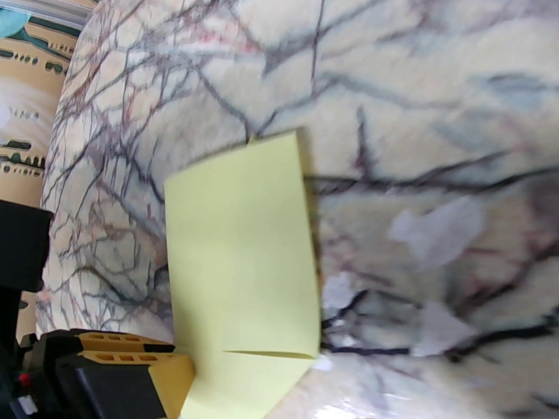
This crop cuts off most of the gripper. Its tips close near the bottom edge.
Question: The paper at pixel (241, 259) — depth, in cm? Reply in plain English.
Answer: Its depth is about 17.6 centimetres.

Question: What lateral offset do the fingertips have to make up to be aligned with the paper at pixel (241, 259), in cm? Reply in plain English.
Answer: 1.7 centimetres to the left, more or less.

